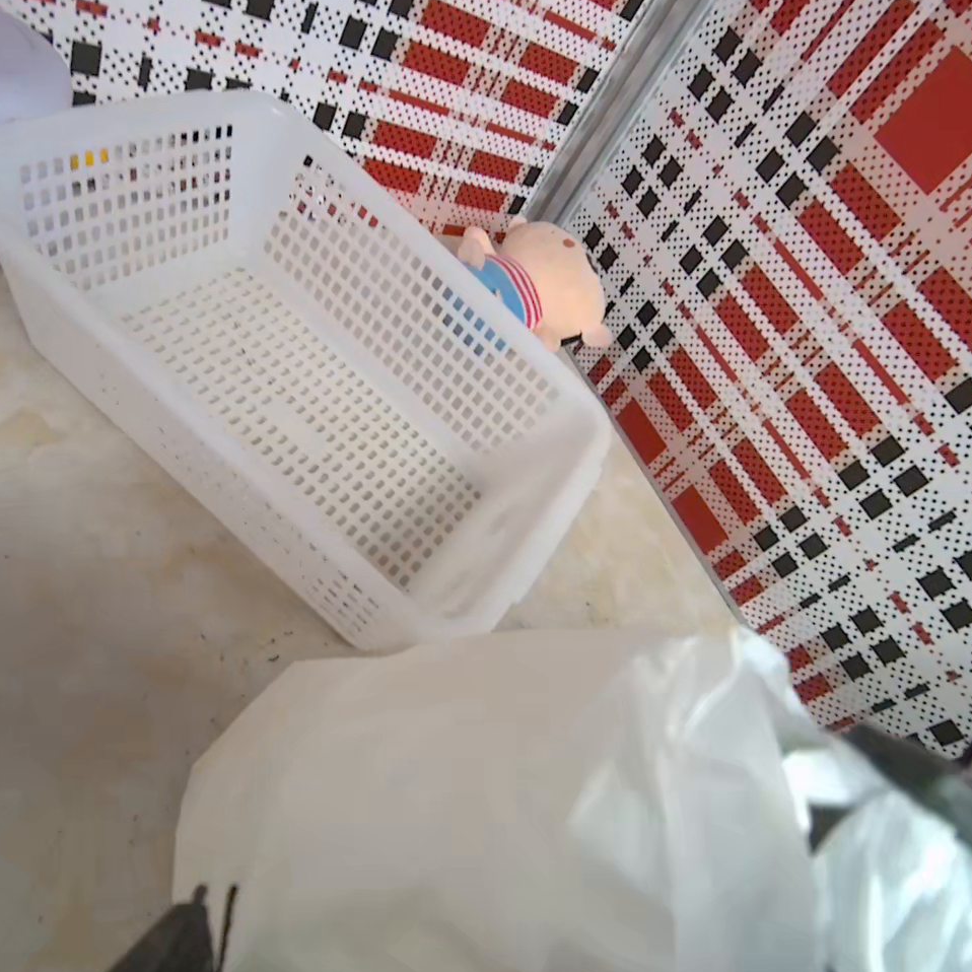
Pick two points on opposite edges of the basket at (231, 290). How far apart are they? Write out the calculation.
Actual size ≈ 35.6 cm
Opposite edges: (45, 116), (536, 575)
Size in the image = √((536 - 45)² + (575 - 116)²) = 672 px
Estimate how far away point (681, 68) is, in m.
0.669
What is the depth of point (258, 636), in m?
0.399
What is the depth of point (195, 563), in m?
0.402
